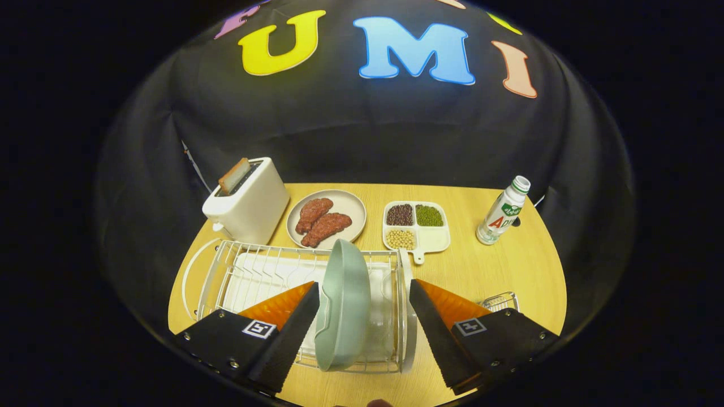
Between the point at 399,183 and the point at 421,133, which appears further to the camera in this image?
the point at 399,183

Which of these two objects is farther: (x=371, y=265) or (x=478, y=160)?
(x=478, y=160)

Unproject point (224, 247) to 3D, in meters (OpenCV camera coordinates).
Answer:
(-0.316, 0.092, 0.312)

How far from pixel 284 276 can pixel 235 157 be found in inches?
22.47

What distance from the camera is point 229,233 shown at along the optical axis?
318 millimetres

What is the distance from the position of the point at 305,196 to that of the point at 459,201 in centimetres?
43.3

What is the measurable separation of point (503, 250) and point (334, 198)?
0.476 m

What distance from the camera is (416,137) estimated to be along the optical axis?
52.5 centimetres

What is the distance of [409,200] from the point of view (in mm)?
501

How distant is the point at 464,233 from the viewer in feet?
1.332

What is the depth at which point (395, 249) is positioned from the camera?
373 mm

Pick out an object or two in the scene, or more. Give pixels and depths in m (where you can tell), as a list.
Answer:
- wooden table (492, 266): 0.330 m
- white toaster (249, 203): 0.333 m
- white bottle (504, 212): 0.293 m
- white wire dish rack (249, 266)
- small wire basket (500, 301)
- pale green plate (345, 305)

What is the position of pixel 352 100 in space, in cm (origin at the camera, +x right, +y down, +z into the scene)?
(-4.1, -35.9, 43.6)

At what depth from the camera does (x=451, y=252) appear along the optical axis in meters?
0.372

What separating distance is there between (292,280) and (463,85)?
72.8cm

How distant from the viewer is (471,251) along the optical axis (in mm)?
368

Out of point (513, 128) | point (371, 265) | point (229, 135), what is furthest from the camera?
point (229, 135)

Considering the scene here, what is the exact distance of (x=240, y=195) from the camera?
0.308 metres
